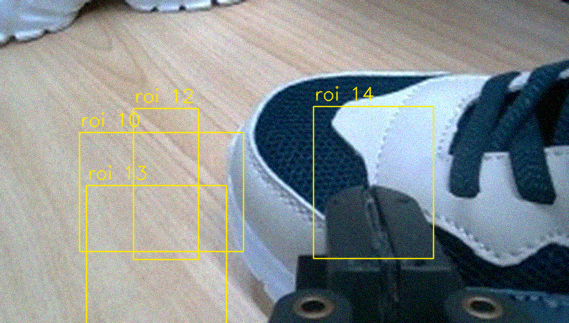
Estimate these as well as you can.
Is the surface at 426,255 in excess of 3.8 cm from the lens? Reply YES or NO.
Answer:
YES
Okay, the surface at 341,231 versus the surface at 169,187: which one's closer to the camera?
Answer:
surface at 341,231
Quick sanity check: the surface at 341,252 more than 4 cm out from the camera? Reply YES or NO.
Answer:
YES
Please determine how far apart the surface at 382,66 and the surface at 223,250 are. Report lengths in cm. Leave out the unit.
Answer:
11.3
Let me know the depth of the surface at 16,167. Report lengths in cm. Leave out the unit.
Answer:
21.1
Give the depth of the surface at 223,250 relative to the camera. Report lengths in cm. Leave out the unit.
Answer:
16.6
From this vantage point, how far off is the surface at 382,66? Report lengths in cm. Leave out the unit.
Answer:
22.3
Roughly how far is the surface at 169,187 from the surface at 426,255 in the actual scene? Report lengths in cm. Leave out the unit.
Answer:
13.0
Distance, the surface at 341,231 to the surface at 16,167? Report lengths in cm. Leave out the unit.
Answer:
17.2
